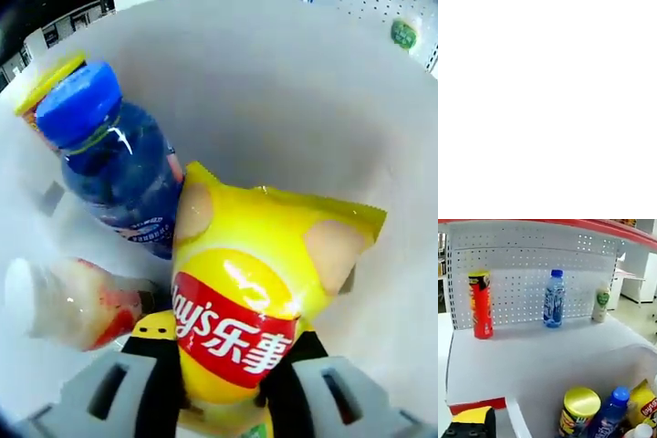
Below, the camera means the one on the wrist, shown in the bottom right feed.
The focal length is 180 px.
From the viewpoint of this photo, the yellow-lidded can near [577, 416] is eleven inches away.
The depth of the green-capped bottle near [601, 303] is twenty-seven inches.
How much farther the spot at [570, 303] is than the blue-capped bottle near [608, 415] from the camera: sixteen inches.
